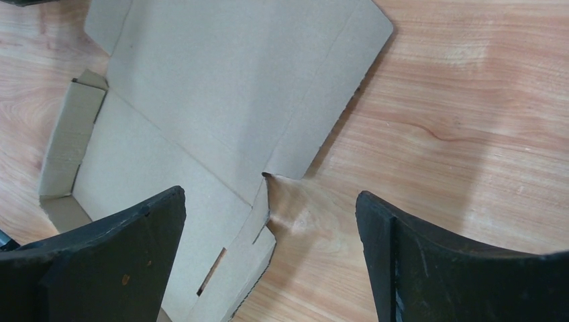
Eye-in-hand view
Compute the lateral displacement of the thin cardboard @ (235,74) from the center of the fingertips. [cm] Answer in JSON. Count right as positive.
=> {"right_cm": -2.9}
Along the line the hand is pointing, how far ahead of the fingertips does the thin cardboard lie, in cm? Answer in JSON.
=> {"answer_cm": 10.5}
